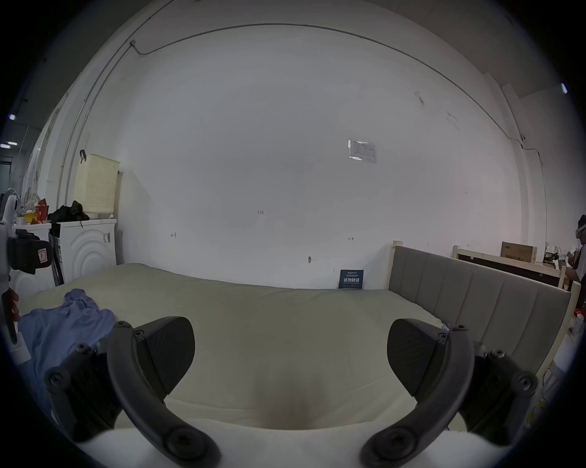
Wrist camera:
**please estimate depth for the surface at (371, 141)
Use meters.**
1.083

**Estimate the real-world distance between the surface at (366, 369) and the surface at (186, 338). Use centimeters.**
53.2

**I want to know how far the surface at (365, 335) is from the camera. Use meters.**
0.552

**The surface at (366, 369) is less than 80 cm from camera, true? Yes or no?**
yes

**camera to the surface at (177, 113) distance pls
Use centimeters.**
97.3

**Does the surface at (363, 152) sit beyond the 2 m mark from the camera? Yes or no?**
no

